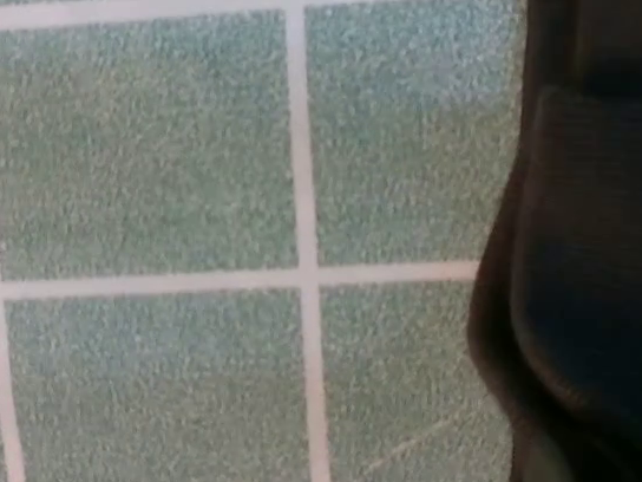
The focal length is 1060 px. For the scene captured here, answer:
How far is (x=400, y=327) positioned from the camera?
5.98 inches

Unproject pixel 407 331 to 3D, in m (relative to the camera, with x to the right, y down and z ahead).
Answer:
(0.012, 0.013, 0.152)

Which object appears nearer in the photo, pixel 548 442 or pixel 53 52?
pixel 548 442

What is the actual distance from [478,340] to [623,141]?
3.3 centimetres

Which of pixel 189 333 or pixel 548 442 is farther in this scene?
pixel 189 333

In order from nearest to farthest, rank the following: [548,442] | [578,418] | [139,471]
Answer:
[548,442], [578,418], [139,471]

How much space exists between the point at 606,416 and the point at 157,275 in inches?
2.48

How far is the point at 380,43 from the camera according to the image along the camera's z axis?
0.143m

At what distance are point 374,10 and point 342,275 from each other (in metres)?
0.037

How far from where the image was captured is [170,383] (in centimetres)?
15.5

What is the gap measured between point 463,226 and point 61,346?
60 millimetres

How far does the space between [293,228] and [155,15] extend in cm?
3.5

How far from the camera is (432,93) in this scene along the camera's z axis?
0.474ft

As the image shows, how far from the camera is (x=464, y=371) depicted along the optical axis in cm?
15.3

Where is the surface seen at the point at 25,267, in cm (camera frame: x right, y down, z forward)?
(-4.3, 0.4, 15.2)

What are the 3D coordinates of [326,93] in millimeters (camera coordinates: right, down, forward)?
(1, -20, 145)

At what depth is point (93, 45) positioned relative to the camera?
0.144m

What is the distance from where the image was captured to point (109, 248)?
151 millimetres

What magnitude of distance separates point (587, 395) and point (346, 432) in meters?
0.035

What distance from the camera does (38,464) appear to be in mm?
159

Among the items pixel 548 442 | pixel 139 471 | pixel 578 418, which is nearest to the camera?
pixel 548 442

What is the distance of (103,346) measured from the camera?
15.4cm
